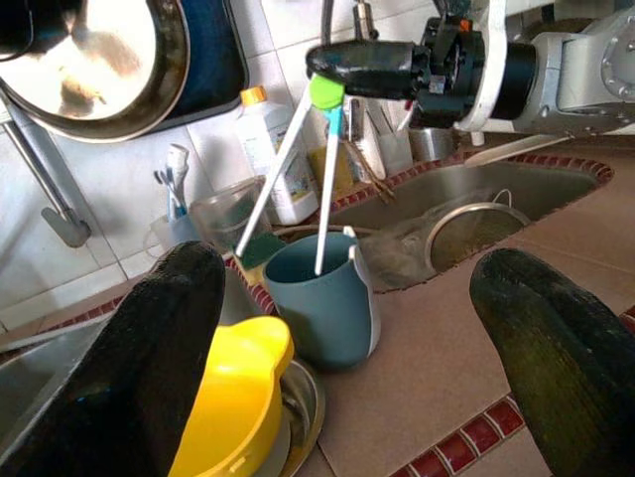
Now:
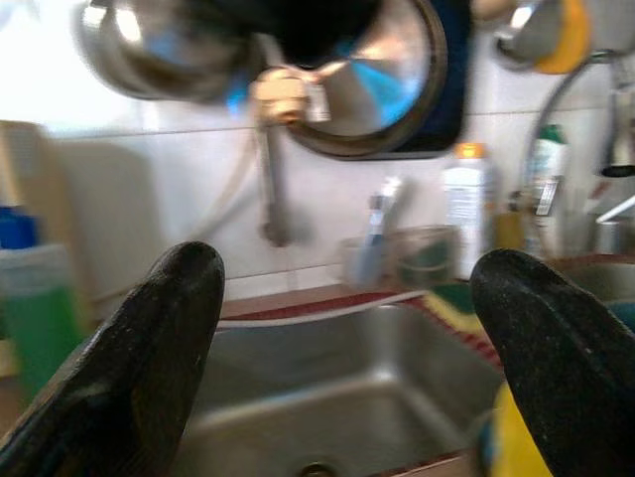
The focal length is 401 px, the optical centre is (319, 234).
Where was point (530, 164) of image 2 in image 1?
hidden
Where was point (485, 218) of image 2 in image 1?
[286, 160]
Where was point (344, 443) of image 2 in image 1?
hidden
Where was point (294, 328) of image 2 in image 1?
hidden
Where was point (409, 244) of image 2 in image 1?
[212, 208]
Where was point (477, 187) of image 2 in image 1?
[269, 132]
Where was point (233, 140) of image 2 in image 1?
out of view
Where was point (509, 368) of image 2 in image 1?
on the gripper
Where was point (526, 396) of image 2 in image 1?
on the gripper
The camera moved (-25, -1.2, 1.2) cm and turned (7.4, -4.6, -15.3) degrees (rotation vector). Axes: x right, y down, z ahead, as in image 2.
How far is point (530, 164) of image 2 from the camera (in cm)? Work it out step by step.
Same point in image 1: hidden, so can't triangulate
Estimated depth ≈ 72.6 cm
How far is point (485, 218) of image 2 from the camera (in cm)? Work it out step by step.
Same point in image 1: (286, 160)
Lens distortion: small
Without the rotation = (286, 160) rotated by (-7.4, 4.6, 15.3) degrees = (332, 210)
Disparity in x = 332 − 485 = -153 px
Pixels from centre = 332 − 319 = 13 px
Depth = (focal length × move right − pixels from centre × move ahead) / disparity = (401 × (-25) − 13 × 1.2) / (-153) = (-10025 − 15.6) / (-153) = -10040.6 / (-153) = 65.6 cm
